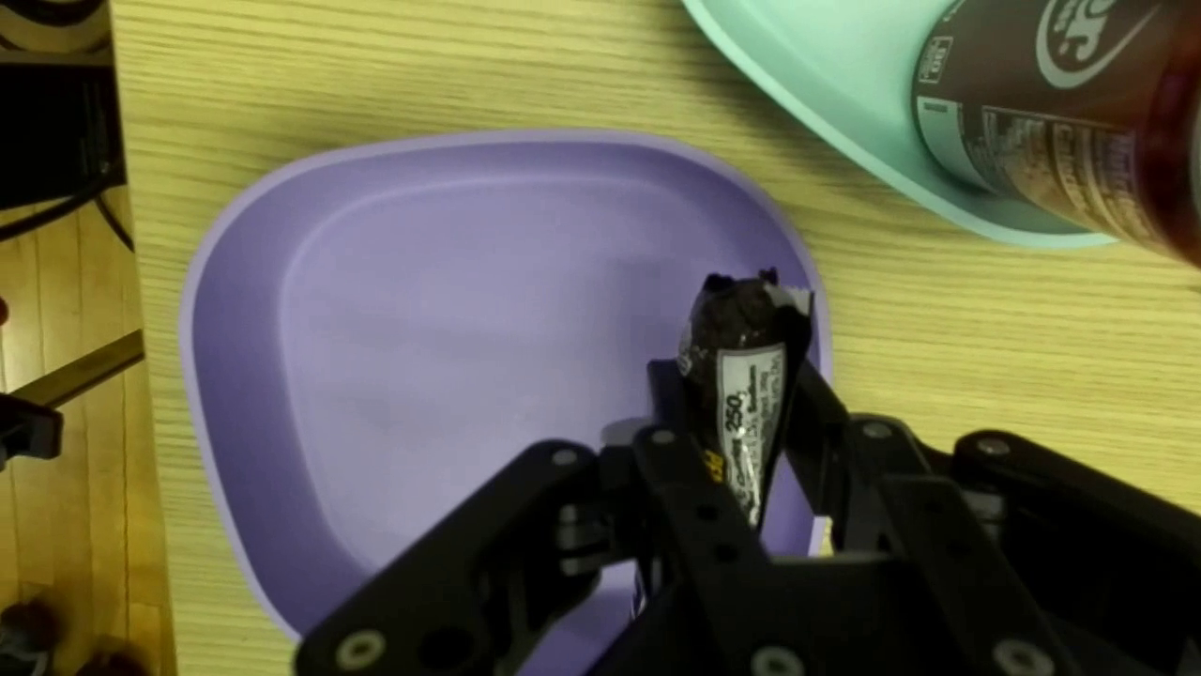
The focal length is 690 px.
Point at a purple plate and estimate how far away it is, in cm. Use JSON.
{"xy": [444, 283], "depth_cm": 21.3}
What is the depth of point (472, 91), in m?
0.195
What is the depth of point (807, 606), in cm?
8.8
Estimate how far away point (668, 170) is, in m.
0.191
